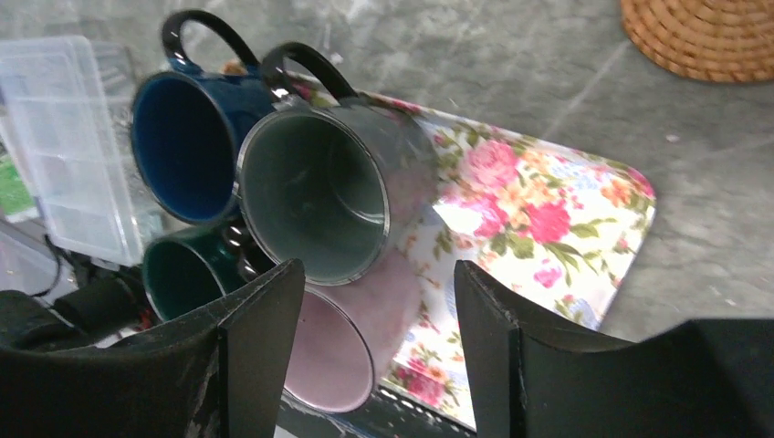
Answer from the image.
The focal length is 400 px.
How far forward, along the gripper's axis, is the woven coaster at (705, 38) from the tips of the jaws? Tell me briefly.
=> It's 3.8 in.
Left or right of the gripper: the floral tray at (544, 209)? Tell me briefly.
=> Should be right.
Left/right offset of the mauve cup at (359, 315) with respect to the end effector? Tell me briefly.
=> Maybe 0.6 in to the left.
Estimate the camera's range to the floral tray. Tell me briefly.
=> Its depth is about 9.3 in.
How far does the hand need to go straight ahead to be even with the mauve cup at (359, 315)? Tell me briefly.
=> About 0.8 in.
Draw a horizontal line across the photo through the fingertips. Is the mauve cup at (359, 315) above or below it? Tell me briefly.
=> The mauve cup at (359, 315) appears below the fingertips in the photo.
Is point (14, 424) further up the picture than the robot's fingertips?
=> No.
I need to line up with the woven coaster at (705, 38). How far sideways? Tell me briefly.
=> About 5.8 in to the right, I think.
